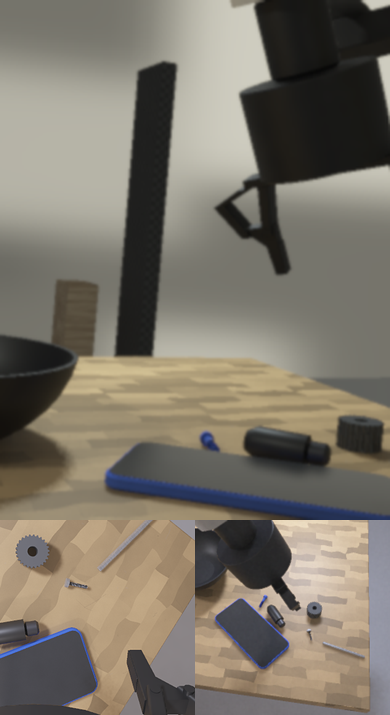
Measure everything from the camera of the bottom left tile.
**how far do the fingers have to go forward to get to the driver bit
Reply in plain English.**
In the gripper's forward direction, the gap from the tips to the driver bit measures 15.8 cm.

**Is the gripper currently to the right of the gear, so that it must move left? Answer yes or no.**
yes

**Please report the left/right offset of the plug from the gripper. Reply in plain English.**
To be in line with the plug, the fingertips should slide 4.8 cm to the left.

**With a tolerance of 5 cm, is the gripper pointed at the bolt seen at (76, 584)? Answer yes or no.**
yes

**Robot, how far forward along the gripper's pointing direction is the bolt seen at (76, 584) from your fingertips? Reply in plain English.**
To be level with the bolt seen at (76, 584), the gripper must still advance 13.2 cm.

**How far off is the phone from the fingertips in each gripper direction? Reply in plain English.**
The three-part move needed to put the fingertips on the phone is 2.9 cm to the left, 9.9 cm down and 8.8 cm forward.

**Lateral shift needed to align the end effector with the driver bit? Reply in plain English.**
To line the gripper up with the driver bit, it needs to move 7.0 cm to the right.

